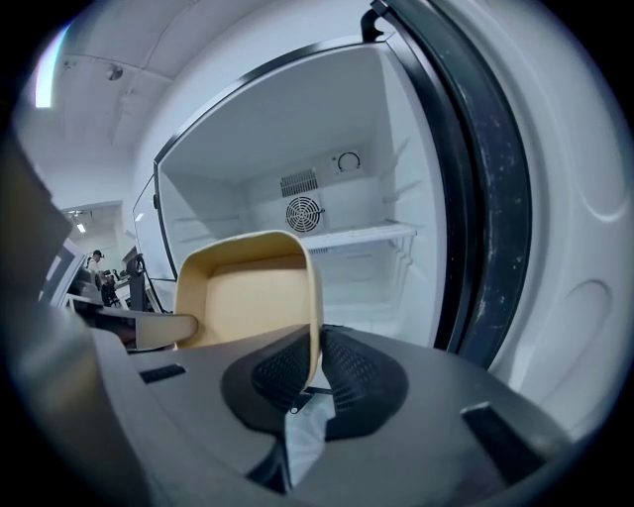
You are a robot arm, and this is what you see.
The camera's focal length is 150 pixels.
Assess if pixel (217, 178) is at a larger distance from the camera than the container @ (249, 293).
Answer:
yes
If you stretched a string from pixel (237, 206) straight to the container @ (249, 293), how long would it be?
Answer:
12 in
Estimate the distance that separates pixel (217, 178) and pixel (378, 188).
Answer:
14 in
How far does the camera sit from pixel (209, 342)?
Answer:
6 in
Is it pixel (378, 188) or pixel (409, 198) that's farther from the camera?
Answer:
pixel (378, 188)
